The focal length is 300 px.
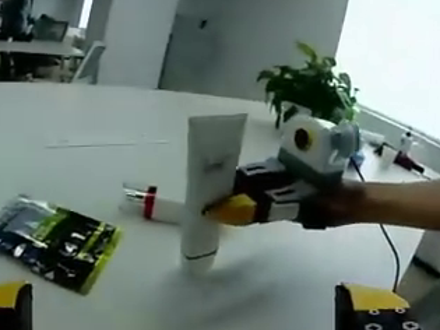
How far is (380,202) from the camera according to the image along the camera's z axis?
12.79 inches

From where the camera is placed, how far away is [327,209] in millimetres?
330

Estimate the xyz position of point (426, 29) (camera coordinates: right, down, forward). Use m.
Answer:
(1.733, -1.059, 1.795)

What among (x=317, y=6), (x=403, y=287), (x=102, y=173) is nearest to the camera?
(x=102, y=173)

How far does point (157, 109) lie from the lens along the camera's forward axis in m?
0.965

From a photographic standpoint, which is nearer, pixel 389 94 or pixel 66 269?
pixel 66 269

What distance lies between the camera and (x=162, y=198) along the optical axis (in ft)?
1.287

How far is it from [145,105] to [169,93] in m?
0.345

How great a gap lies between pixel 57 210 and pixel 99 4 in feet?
10.103

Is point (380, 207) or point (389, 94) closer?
point (380, 207)

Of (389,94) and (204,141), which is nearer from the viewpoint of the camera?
(204,141)

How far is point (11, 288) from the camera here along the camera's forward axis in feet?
0.273

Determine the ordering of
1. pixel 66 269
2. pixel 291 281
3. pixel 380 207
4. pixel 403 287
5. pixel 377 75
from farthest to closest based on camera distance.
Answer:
1. pixel 377 75
2. pixel 403 287
3. pixel 291 281
4. pixel 380 207
5. pixel 66 269

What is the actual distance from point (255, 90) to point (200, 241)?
2.889m

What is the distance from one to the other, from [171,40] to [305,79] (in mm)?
3273

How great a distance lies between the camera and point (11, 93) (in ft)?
2.449

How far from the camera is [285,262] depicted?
394mm

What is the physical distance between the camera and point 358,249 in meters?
0.473

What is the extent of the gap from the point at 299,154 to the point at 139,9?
296.0 cm

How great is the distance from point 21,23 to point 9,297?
15.163 ft

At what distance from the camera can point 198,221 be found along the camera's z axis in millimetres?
285

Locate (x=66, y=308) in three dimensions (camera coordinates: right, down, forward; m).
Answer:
(-0.140, 0.137, 0.227)

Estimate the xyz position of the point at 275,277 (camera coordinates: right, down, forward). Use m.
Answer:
(0.075, 0.145, 0.359)
